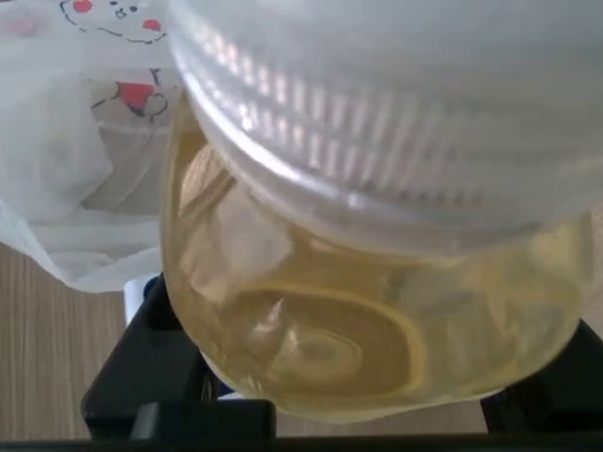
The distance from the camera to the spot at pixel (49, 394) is 0.230 meters.
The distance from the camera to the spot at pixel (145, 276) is 0.232 meters.
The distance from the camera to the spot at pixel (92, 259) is 0.240 meters.
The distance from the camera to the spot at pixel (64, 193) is 0.286 meters.
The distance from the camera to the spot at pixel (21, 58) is 0.288 meters.
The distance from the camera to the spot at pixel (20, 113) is 0.293 meters.
